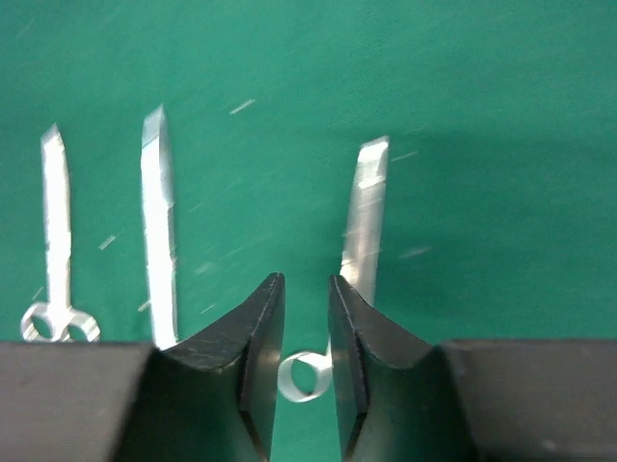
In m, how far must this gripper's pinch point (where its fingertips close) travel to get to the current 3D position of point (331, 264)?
0.035

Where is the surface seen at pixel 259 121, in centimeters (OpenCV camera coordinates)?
(-2.2, -5.0, 17.6)

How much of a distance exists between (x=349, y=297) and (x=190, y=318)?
0.403ft

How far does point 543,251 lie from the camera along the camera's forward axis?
157 millimetres

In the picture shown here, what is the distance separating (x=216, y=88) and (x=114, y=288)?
0.127 metres

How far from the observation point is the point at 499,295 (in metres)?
0.165

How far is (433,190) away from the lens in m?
0.163

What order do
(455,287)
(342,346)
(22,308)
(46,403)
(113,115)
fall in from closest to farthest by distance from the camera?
(46,403) → (342,346) → (455,287) → (113,115) → (22,308)

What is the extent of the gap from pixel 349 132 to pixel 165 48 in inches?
3.84

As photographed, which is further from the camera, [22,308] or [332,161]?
[22,308]

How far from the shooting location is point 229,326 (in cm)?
9.1

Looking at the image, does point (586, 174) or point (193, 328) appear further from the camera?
point (193, 328)

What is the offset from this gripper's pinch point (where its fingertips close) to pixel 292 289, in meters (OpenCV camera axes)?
(-0.004, 0.011, 0.040)

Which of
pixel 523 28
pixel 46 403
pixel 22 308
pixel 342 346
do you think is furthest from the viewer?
pixel 22 308

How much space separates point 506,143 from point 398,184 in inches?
1.79

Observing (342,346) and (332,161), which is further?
(332,161)

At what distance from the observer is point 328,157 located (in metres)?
0.171

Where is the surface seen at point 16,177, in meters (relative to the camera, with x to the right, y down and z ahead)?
(-0.168, -0.030, 0.218)

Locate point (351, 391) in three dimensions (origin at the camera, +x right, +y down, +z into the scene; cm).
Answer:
(1.1, 3.8, 8.9)

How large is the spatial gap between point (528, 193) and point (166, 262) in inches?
6.94

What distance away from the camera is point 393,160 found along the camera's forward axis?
0.540 ft

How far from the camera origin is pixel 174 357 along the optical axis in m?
0.068

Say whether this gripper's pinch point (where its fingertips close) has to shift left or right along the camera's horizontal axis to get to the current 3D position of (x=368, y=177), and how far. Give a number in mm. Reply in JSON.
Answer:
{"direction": "right", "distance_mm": 31}

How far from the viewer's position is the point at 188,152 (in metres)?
0.188

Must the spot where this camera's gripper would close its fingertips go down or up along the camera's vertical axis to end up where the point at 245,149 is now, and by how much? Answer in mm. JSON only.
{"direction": "up", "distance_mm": 57}

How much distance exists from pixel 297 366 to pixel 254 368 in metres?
0.131

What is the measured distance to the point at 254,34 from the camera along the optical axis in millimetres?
168
